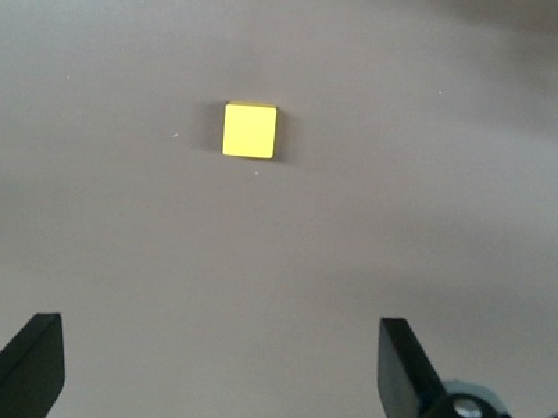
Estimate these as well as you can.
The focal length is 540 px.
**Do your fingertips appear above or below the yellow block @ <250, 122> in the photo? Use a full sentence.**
In the photo, the fingertips are below the yellow block @ <250, 122>.

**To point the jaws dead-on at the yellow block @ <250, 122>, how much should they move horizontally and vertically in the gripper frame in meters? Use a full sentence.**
In its own frame, the gripper should go toward the yellow block @ <250, 122> by 0.003 metres right and 0.029 metres up.

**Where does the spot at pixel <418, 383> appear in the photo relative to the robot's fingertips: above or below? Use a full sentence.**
The spot at pixel <418, 383> appears below the robot's fingertips in the photo.

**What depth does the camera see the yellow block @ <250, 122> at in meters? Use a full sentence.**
The camera is separated from the yellow block @ <250, 122> by 0.530 metres.

